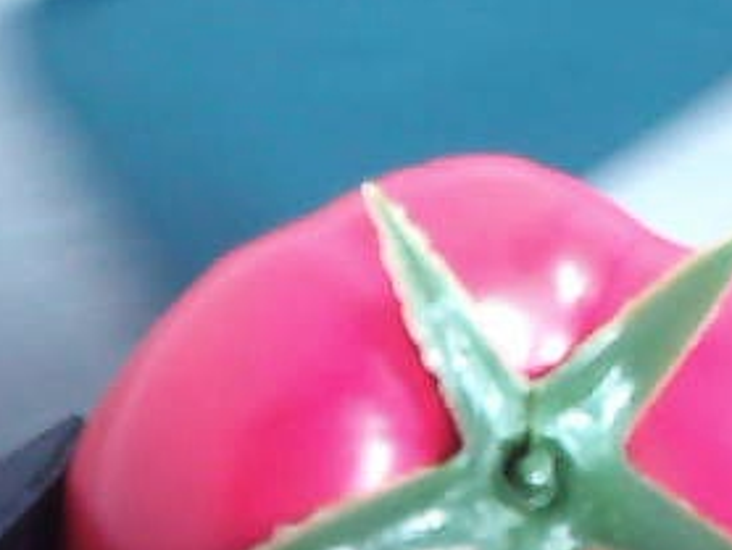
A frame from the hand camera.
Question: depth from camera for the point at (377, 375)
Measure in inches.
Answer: 3.7

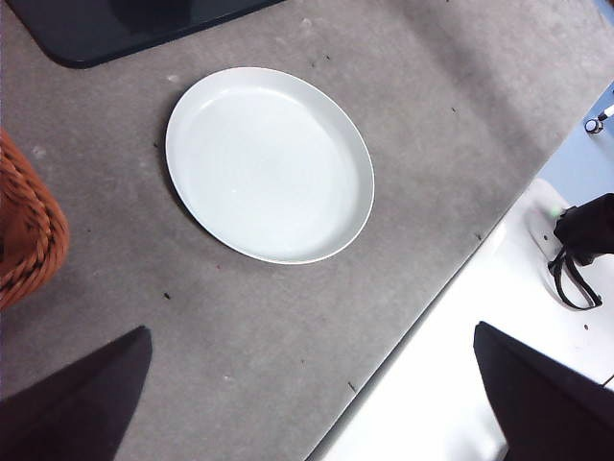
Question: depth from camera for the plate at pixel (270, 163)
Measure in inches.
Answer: 15.2

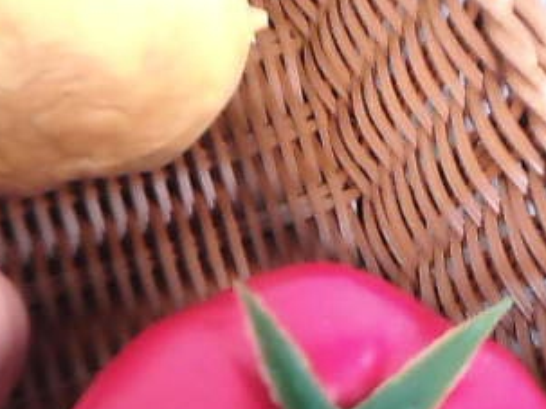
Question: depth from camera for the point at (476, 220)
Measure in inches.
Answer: 6.3

